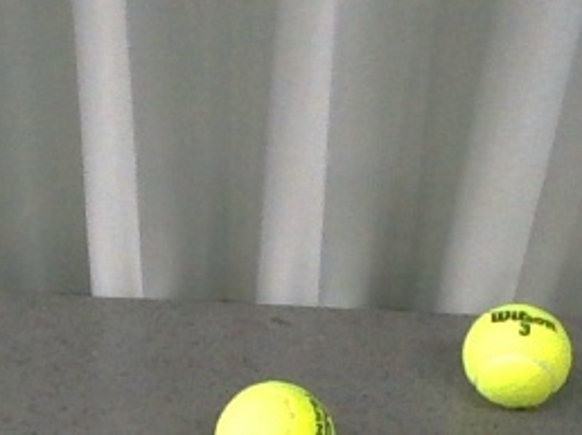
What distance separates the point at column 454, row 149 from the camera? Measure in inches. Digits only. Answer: 27.0
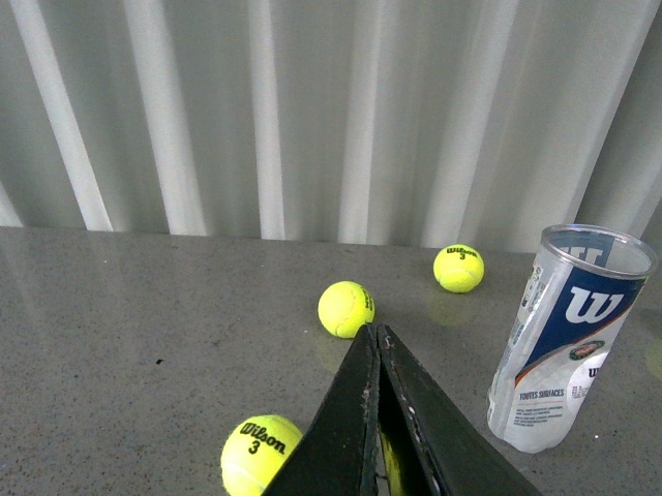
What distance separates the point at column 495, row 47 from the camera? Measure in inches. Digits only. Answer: 21.1
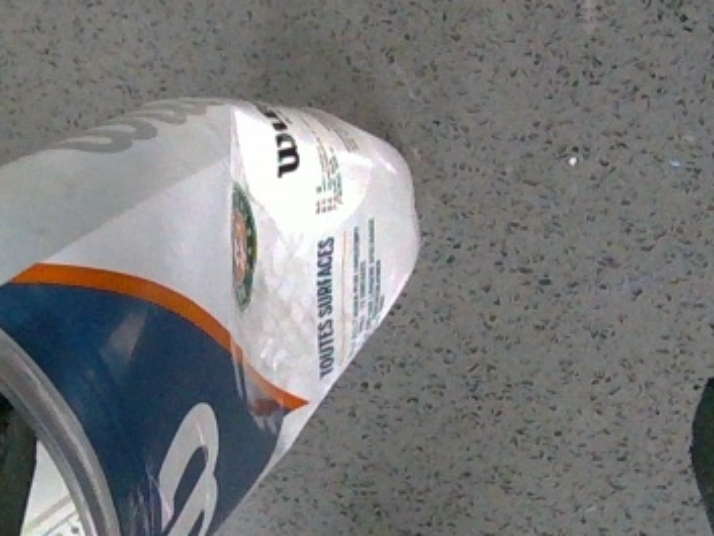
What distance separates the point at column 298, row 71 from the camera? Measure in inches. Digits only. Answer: 11.5
